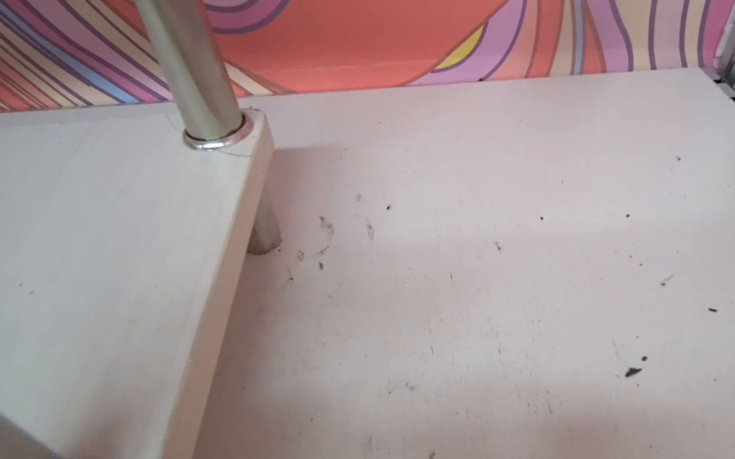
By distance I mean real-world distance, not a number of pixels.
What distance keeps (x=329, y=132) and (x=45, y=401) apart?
9.65 inches

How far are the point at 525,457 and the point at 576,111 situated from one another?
0.824 feet

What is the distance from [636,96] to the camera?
1.087 feet

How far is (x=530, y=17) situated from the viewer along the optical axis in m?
0.374

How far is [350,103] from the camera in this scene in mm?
375

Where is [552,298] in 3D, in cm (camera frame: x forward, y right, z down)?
(21.4, 9.2, 3.2)

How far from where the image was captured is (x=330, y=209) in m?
0.287

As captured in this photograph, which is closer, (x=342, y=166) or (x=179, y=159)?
(x=179, y=159)

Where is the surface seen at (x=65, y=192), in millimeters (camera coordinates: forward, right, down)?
(212, -120, -14)

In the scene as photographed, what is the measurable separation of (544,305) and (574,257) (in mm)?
37

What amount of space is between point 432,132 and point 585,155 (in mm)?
109

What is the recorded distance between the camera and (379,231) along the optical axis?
26.7 cm

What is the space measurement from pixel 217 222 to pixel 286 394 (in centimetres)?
7.5

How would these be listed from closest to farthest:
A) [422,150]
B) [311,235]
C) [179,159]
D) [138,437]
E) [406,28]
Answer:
1. [138,437]
2. [179,159]
3. [311,235]
4. [422,150]
5. [406,28]

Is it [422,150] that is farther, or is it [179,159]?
[422,150]

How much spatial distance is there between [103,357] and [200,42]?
11.9 cm

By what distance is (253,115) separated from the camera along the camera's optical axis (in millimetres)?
235

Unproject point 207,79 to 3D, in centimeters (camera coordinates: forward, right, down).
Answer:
(20.9, -6.4, -5.9)

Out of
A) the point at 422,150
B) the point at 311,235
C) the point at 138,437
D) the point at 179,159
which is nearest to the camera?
the point at 138,437

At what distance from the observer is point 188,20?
0.638 ft

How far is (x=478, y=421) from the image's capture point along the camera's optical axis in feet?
0.586

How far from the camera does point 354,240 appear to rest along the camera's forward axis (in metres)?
0.265

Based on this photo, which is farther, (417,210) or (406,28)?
(406,28)
